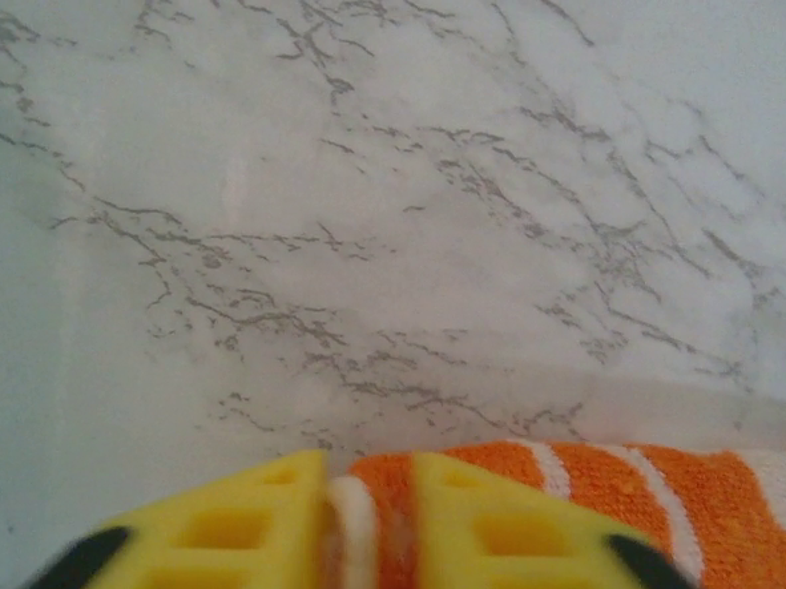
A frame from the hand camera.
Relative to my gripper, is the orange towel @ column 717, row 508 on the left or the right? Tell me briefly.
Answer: Confirmed: right.
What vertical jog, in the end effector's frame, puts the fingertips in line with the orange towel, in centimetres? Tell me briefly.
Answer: A correction of 1.2 cm down.
